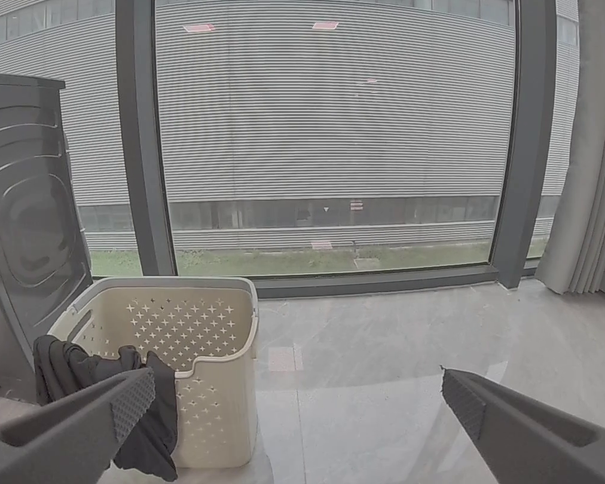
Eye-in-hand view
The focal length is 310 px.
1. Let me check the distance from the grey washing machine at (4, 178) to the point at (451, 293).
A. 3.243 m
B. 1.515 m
B
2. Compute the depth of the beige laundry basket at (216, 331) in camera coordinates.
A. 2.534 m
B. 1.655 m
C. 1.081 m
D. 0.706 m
D
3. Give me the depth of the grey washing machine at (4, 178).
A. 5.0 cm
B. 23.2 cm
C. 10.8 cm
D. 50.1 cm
D
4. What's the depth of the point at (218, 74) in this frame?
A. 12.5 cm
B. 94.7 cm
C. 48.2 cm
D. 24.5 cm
B
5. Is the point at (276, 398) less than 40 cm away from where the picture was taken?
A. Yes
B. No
B
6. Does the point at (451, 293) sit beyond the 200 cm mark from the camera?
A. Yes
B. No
B
